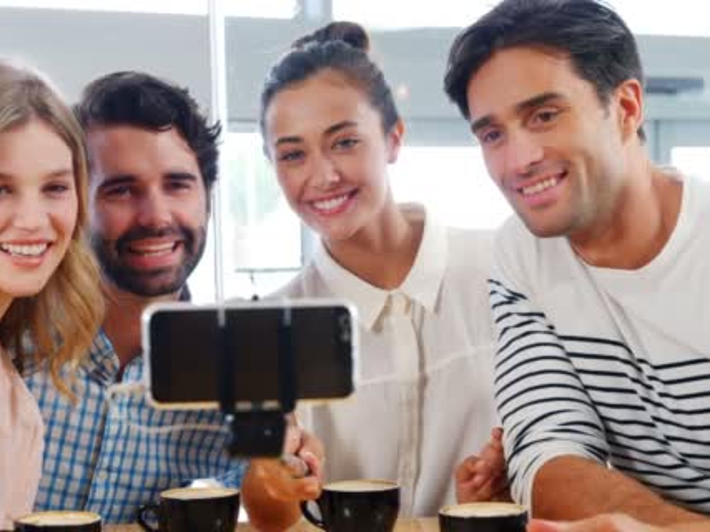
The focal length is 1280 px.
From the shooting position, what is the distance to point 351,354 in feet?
2.95

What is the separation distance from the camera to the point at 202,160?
194 centimetres

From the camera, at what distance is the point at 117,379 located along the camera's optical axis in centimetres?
185

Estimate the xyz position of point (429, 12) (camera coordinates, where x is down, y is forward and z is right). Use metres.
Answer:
(-0.71, 3.57, 0.21)

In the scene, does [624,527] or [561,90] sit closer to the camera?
[624,527]

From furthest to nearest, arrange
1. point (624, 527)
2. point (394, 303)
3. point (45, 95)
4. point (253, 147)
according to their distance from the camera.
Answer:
point (253, 147), point (394, 303), point (45, 95), point (624, 527)

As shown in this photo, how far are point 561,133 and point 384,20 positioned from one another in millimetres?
1865

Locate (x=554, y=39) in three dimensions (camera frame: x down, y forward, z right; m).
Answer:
(-0.31, 1.76, 0.27)

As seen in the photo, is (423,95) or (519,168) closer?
(519,168)

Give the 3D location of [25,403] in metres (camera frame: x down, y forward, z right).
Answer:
(0.18, 1.65, -0.43)

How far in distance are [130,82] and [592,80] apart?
672 millimetres

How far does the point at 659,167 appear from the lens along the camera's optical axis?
1.85 metres

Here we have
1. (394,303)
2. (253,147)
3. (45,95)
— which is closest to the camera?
(45,95)

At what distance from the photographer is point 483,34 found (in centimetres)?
178

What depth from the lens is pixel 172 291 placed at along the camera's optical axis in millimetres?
1900

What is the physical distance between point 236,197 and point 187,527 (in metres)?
1.50

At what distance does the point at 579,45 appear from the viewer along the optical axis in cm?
176

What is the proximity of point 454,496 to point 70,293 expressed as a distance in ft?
2.21

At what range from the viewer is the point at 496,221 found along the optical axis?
2.96 meters

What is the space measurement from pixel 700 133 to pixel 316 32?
6.29 ft

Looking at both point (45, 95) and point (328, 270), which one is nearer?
point (45, 95)

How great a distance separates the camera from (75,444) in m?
1.79

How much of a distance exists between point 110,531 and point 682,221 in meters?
0.84
